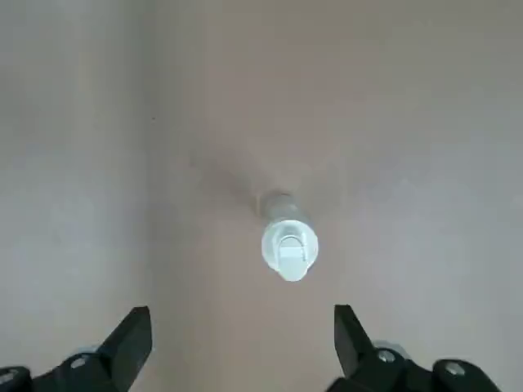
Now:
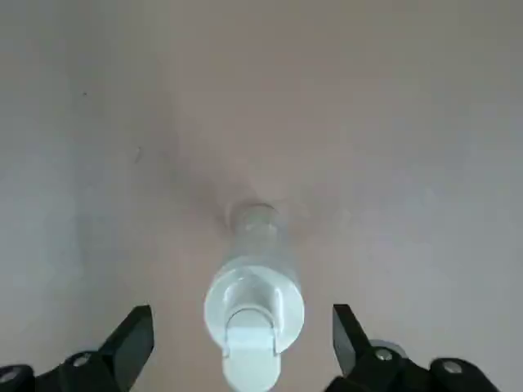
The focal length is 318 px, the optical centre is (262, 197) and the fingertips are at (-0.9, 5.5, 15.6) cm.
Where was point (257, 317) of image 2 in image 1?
[293, 242]
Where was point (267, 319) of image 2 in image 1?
[300, 242]
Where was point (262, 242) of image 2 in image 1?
[288, 214]
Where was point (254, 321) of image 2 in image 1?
[292, 243]
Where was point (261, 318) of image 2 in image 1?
[295, 242]
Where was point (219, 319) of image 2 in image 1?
[272, 252]
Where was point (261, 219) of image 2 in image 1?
[285, 202]
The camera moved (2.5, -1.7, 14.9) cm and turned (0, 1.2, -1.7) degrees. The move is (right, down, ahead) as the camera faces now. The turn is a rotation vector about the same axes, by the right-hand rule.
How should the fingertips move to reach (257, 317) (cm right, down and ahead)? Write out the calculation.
In image 1: (293, 242)
Lens distortion: small
Corrected for the turn = (293, 242) rotated by (0, -1.2, 1.7) degrees = (285, 243)
Disparity in y = 243 - 317 = -74 px
Pixels from centre = 243 - 197 = 46 px
Depth = (focal length * move down - pixels from centre * move ahead) / disparity = (318 * (-1.7) - 46 * 14.9) / (-74) = (-540.6 - 685.4) / (-74) = -1226 / (-74) = 16.6 cm
Right of the camera = (x - centre x) * depth / focal length = (257 - 262) * 16.6 / 318 = -0.3 cm
Down from the camera = (y - centre y) * depth / focal length = (317 - 197) * 16.6 / 318 = 6.3 cm
From the fingertips = (right, down, depth) - fingertips = (-0.3, 6.3, 16.6) - (-0.9, 5.5, 15.6) = (0.6, 0.8, 1.0) cm
Is that point where the fingertips would close? maybe
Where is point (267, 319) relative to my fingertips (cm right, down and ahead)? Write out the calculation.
In image 1: (300, 242)
Lens distortion: small
Corrected for the turn = (300, 242) rotated by (0, -1.2, 1.7) degrees = (292, 243)
Disparity in y = 243 - 319 = -76 px
Pixels from centre = 243 - 197 = 46 px
Depth = (focal length * move down - pixels from centre * move ahead) / disparity = (318 * (-1.7) - 46 * 14.9) / (-76) = (-540.6 - 685.4) / (-76) = -1226 / (-76) = 16.1 cm
Right of the camera = (x - centre x) * depth / focal length = (267 - 262) * 16.1 / 318 = 0.3 cm
Down from the camera = (y - centre y) * depth / focal length = (319 - 197) * 16.1 / 318 = 6.2 cm
From the fingertips = (right, down, depth) - fingertips = (0.3, 6.2, 16.1) - (-0.9, 5.5, 15.6) = (1.2, 0.7, 0.5) cm
Is that point where the fingertips would close? maybe
